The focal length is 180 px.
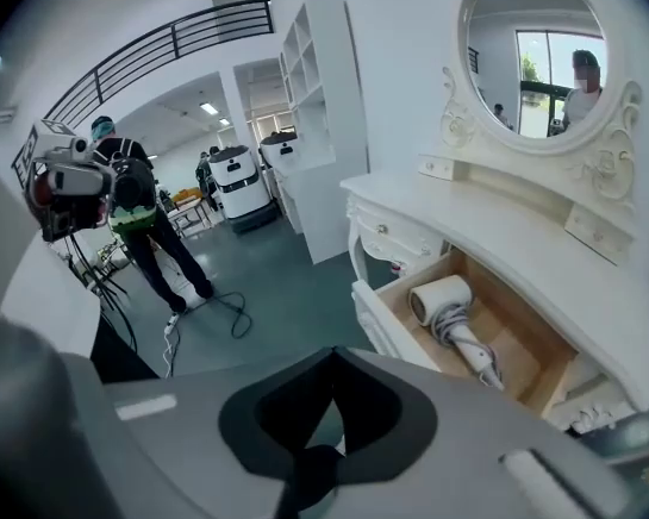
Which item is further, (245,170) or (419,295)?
(245,170)

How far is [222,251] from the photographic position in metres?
2.11

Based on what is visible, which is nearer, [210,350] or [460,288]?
[460,288]

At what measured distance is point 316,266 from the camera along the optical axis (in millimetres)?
1535

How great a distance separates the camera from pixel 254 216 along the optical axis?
232.2 centimetres

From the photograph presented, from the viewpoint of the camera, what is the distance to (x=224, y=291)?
4.957 feet

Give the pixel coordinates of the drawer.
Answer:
(549, 357)

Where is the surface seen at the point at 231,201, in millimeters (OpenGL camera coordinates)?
(-1225, 759, -2177)

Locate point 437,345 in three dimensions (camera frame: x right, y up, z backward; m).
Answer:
(0.203, -0.157, -0.270)

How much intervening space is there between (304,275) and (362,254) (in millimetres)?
697

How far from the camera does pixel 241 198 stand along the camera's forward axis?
217.4cm

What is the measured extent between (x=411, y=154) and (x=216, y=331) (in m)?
1.68

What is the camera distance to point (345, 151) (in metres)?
1.11

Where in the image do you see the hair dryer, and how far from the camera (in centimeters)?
(448, 310), 26.4 centimeters

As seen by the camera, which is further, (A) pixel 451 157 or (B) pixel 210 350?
(B) pixel 210 350

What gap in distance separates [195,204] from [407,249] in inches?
150.68

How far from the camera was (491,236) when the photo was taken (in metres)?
0.27

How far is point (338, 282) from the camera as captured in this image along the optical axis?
1.34 m

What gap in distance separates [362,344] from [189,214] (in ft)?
13.16

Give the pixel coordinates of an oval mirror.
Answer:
(537, 60)
